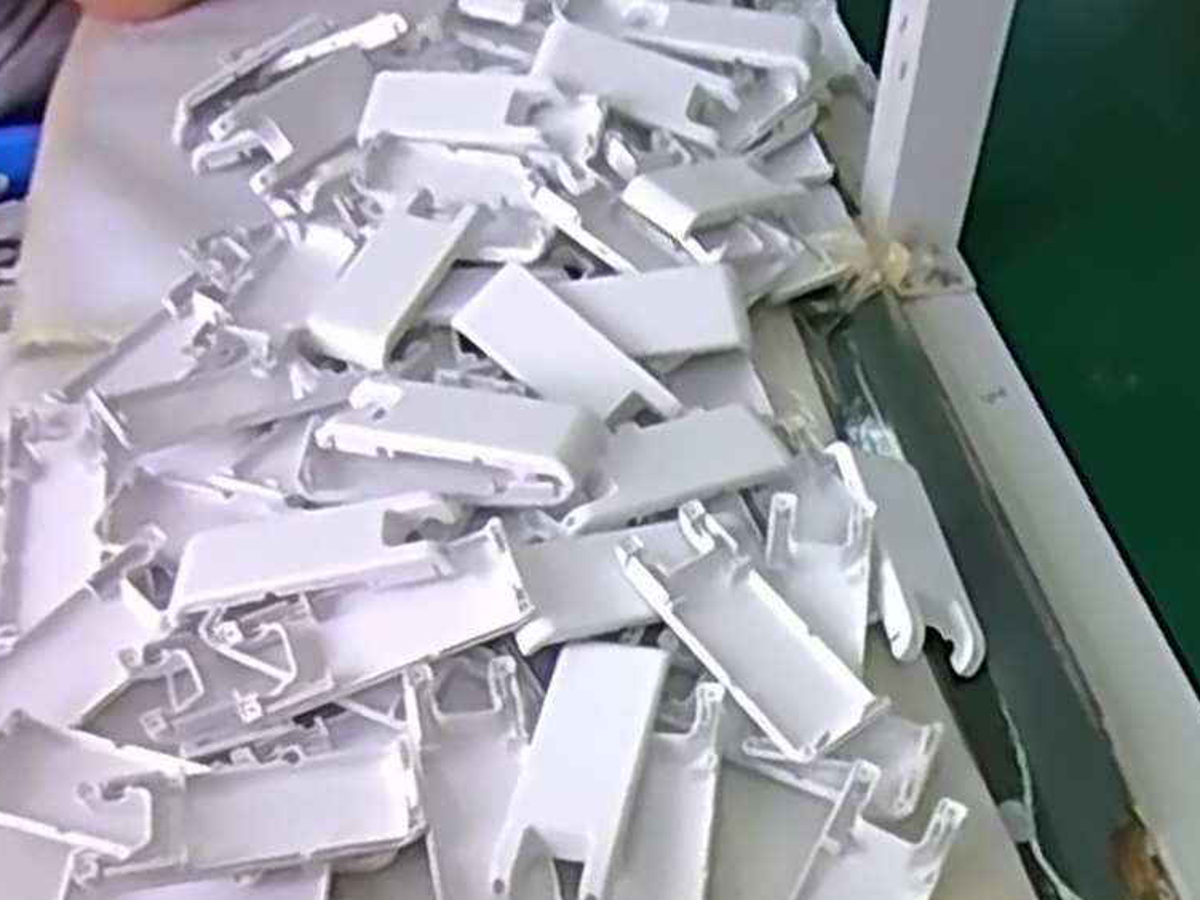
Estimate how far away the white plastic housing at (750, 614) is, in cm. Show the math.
Endpoints: (631, 538), (826, 753)
True size ~ 10.1 cm
Apparent size = sqrt((826 - 631)**2 + (753 - 538)**2) = 290 px
Focal length ~ 1270 px
Distance = focal length * true size / apparent size = 1270 * 10.1 / 290 = 44.2 cm
